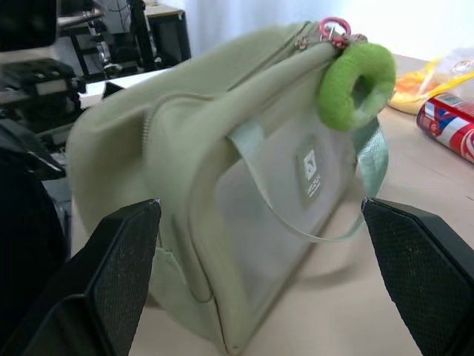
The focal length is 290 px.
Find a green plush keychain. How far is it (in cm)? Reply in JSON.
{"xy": [366, 64], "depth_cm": 18.7}
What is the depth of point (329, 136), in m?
0.227
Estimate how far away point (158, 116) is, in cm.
12.1
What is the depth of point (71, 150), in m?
0.120
